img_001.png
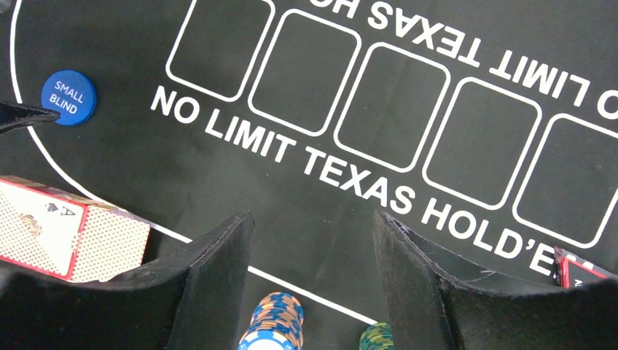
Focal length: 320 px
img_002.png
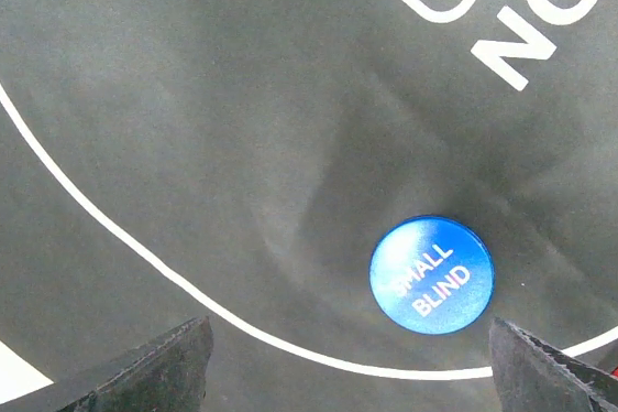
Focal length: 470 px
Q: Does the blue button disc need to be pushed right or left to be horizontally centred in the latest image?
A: left
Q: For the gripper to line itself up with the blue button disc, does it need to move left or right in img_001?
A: left
